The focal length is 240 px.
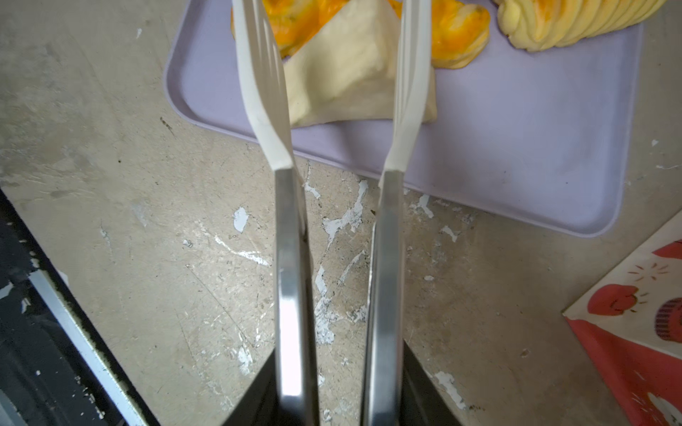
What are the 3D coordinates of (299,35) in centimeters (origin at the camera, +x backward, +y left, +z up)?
(-17.8, 2.9, 12.3)

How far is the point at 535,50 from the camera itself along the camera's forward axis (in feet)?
0.68

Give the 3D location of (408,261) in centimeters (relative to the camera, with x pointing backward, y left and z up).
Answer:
(-19.7, -5.7, -3.7)

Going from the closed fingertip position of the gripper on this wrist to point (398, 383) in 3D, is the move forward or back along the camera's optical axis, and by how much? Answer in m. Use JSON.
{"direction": "back", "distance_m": 0.031}

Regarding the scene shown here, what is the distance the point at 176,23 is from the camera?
0.20 meters

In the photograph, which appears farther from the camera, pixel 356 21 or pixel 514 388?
pixel 514 388

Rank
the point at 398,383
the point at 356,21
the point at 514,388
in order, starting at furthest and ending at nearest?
the point at 514,388, the point at 356,21, the point at 398,383

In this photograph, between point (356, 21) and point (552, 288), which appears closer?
point (356, 21)

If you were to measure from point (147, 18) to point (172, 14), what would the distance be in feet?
0.06

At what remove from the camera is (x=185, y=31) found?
187 millimetres

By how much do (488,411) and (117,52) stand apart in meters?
0.40

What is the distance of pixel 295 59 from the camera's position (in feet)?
0.55

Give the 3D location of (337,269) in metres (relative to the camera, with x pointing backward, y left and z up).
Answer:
(-0.192, 0.002, -0.043)

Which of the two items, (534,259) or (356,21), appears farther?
(534,259)

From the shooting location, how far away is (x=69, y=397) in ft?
0.55

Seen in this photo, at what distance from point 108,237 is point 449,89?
0.30 metres

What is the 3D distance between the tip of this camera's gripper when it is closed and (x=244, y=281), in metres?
0.12

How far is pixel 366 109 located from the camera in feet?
0.56

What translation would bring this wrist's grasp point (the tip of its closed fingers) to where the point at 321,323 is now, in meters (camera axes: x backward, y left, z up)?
(-0.093, 0.015, -0.031)

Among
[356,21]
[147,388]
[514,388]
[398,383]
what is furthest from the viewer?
[514,388]

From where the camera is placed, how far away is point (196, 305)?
0.596 feet

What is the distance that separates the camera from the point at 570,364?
202 mm

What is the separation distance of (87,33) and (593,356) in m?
0.48

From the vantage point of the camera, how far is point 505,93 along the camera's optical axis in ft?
0.70

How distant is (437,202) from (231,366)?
8.01 inches

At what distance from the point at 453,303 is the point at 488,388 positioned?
0.07 m

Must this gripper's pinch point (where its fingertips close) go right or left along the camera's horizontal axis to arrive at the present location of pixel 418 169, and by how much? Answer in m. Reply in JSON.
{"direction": "right", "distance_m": 0.066}
